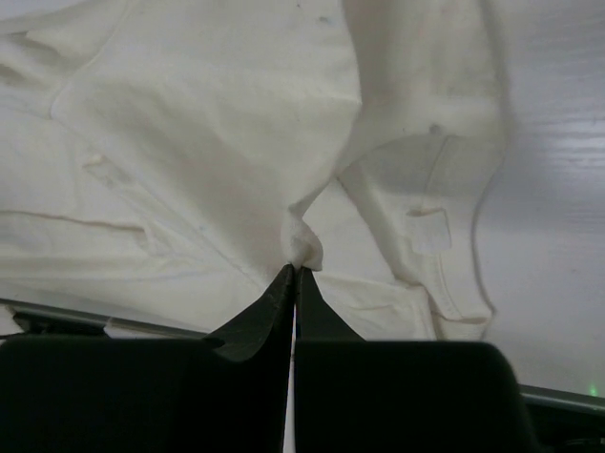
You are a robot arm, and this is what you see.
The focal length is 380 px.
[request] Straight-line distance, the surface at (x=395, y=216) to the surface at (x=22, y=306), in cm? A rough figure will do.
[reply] Just about 55 cm.
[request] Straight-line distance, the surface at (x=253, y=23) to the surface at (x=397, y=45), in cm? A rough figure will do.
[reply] Just about 7 cm.
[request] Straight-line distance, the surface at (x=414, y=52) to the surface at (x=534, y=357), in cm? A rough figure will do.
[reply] Just about 23 cm.
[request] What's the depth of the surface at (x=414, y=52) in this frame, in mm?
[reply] Roughly 175 mm.
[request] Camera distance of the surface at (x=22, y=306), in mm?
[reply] Depth: 528 mm.
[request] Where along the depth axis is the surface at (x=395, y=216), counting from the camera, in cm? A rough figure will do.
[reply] 23 cm from the camera.
